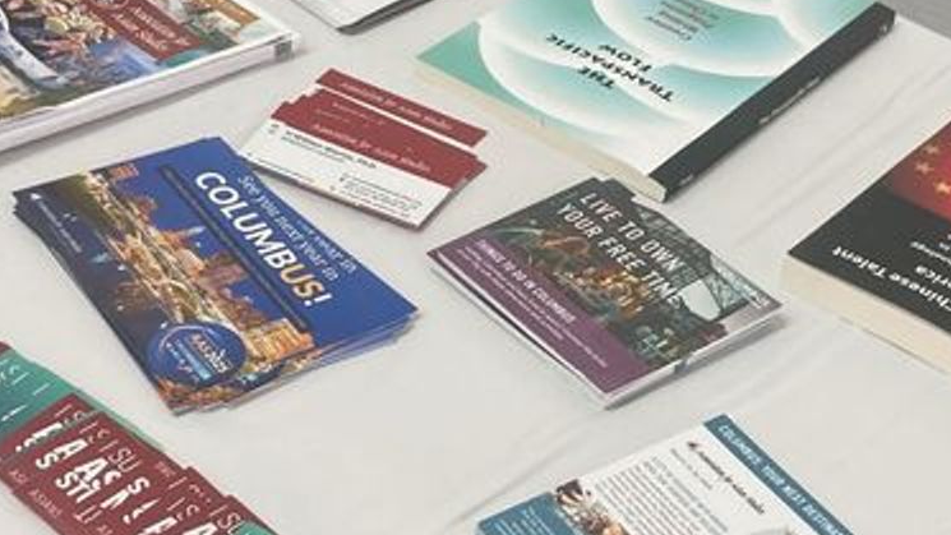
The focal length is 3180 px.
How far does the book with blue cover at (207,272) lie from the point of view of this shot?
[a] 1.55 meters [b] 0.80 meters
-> a
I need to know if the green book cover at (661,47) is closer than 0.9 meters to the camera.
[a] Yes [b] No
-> b
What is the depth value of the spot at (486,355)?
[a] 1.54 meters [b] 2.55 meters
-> a
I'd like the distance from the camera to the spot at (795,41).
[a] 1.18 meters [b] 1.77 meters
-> b
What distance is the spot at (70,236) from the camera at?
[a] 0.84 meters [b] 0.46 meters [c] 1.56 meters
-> c
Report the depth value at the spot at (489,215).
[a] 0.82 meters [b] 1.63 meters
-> b
